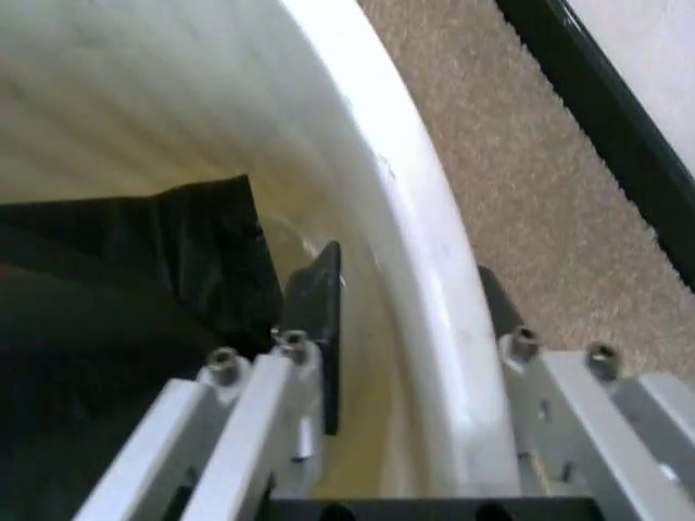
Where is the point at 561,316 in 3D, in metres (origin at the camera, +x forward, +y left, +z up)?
(0.315, -0.196, -0.036)

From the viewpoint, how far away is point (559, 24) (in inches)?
11.48

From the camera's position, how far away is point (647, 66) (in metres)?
0.25

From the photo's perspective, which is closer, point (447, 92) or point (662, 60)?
point (662, 60)

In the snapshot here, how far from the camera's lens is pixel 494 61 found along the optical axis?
33.8cm

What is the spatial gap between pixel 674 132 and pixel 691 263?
95mm

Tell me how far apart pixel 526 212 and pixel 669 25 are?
0.14 m

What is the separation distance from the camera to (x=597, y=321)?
31.2 centimetres

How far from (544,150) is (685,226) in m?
0.12

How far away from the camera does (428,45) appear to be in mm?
348

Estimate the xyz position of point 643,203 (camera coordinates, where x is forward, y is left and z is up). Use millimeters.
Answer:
(304, -261, 39)

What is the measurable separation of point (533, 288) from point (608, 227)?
0.08 metres

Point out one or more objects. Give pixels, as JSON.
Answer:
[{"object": "bin wall", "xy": [358, 153]}]

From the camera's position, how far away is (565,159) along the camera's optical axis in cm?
32.3

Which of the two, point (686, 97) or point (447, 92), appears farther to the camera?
point (447, 92)

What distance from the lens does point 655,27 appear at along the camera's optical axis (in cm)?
22.9

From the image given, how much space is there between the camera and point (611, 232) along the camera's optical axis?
12.37 inches
